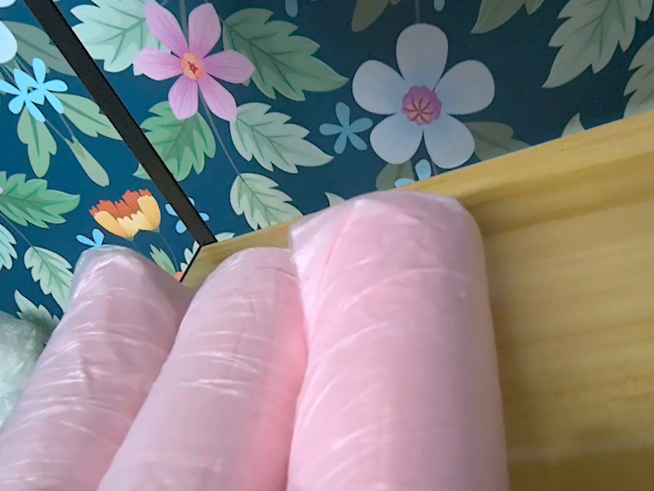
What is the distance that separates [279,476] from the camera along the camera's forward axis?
12.5 centimetres

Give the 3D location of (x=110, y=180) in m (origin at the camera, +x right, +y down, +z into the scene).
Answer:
(-0.162, -0.046, 0.413)

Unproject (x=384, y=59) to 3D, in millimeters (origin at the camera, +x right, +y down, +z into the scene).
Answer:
(37, -105, 312)

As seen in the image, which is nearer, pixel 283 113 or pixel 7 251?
pixel 283 113

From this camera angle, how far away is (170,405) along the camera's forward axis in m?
0.134

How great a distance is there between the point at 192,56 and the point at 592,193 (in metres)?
0.256

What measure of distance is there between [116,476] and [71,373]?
0.060 m

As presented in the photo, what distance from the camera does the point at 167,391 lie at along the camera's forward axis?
14.0 centimetres

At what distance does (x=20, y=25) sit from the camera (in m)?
0.352

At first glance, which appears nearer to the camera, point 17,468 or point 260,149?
point 17,468

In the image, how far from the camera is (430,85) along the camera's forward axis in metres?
0.315

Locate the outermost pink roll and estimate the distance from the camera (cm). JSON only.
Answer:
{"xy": [387, 367], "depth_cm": 11.2}

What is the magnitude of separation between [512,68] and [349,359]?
0.243 meters

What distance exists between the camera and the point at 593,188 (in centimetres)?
19.1

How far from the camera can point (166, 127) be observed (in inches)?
14.76

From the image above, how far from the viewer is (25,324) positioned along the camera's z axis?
1.638 ft

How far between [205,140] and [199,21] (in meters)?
0.076

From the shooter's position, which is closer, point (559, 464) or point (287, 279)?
point (559, 464)
